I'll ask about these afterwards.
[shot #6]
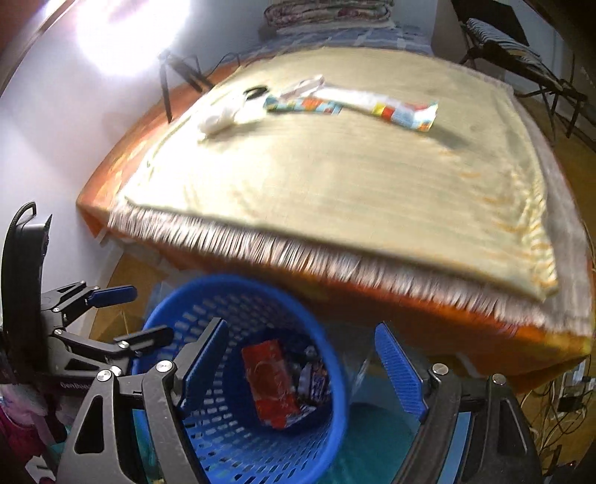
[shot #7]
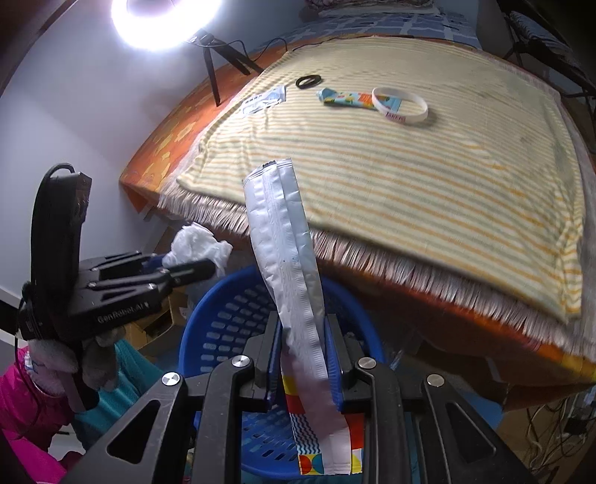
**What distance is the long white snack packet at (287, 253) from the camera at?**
Close to 0.120 m.

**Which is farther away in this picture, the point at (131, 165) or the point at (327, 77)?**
The point at (131, 165).

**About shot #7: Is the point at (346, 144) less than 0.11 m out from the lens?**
no

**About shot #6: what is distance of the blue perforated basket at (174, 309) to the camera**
Looks like 0.243 m.

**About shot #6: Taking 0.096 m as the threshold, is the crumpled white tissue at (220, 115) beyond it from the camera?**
yes

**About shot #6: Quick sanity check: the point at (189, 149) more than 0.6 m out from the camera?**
no

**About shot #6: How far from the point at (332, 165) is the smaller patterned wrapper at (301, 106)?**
It comes to 0.114 m.

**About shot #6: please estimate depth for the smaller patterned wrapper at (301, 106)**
I'd estimate 0.232 m.

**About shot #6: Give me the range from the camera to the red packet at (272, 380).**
Approximately 0.343 m.

